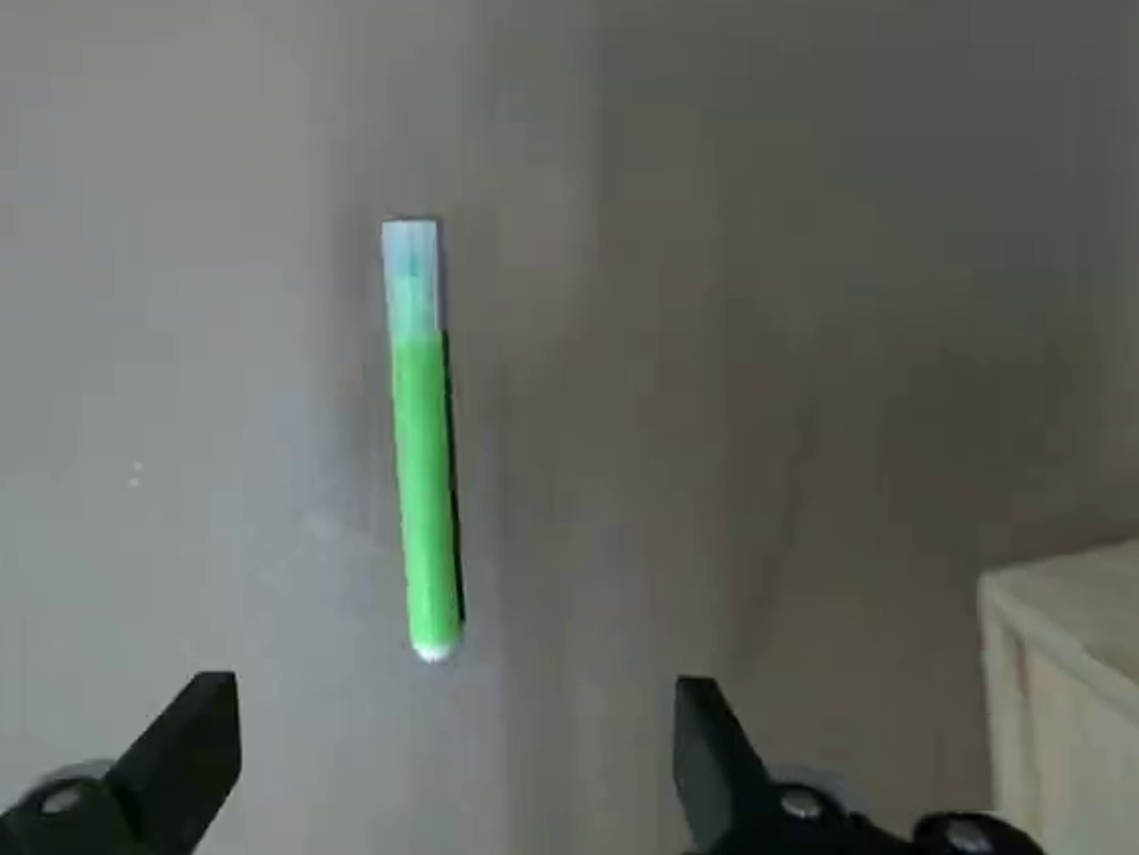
[request] the green stick, width
[reply] ~0.016m
[request] How long is the green stick from one end to the other?
[reply] ~0.131m
